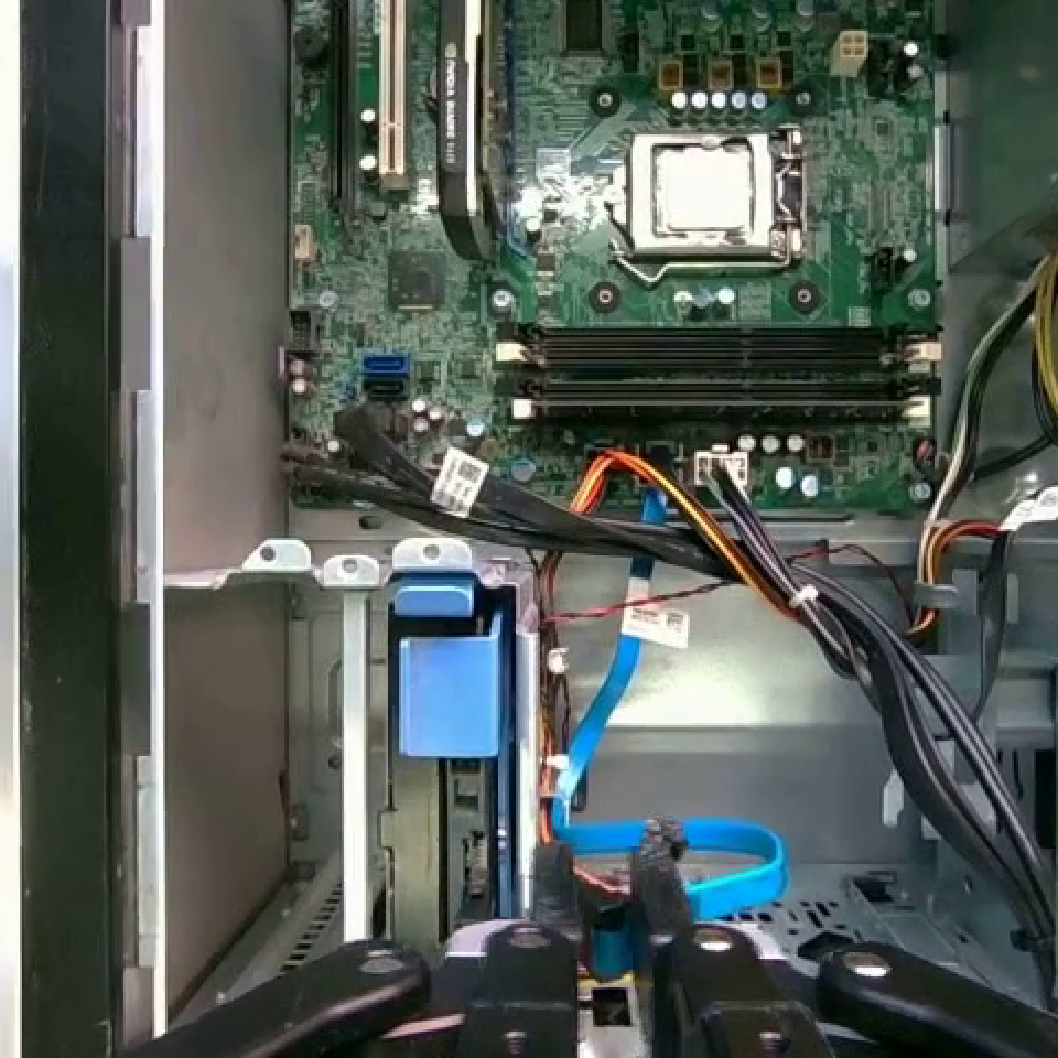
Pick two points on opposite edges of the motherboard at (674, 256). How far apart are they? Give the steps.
True size: about 24.0 cm
Opposite edges: (294, 256), (935, 256)
Size in pixels = 935 - 294 = 641 px
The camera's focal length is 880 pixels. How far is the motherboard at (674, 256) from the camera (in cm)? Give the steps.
Depth = focal length * true size / size in pixels = 880 * 24.0 / 641 = 32.9 cm
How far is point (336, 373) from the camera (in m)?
0.328
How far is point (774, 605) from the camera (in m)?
0.276
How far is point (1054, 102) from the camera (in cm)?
26.1
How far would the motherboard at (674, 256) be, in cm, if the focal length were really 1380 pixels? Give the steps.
Depth = focal length * true size / size in pixels = 1380 * 24.0 / 641 = 51.7 cm
